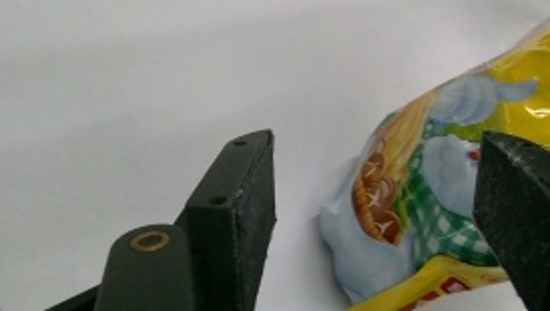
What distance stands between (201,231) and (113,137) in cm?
11.8

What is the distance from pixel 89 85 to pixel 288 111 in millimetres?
86

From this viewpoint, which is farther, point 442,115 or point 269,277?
point 269,277

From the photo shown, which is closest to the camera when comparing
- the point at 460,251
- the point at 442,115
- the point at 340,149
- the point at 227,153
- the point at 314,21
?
the point at 227,153

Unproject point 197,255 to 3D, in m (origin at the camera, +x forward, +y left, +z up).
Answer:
(0.077, 0.013, -0.017)

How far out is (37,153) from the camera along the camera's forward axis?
169 mm

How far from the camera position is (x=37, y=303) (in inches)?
5.85

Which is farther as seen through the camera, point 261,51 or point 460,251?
point 261,51

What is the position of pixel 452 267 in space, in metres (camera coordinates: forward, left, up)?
(0.126, -0.054, -0.034)

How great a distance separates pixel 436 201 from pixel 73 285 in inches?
4.86

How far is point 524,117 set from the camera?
0.427ft

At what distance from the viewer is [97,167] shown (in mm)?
173

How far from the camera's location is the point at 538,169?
3.00 inches

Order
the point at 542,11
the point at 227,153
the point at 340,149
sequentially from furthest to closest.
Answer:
the point at 542,11, the point at 340,149, the point at 227,153

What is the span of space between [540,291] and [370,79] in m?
0.190

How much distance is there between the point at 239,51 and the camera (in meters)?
0.221

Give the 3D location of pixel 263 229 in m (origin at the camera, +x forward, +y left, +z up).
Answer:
(0.094, 0.002, -0.016)

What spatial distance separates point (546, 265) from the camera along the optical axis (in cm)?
6.8

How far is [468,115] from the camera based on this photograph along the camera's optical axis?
0.144 m

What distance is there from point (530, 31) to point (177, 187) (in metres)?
0.320

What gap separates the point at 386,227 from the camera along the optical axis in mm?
151

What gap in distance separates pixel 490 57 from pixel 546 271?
275 mm

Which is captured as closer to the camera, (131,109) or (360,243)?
(360,243)
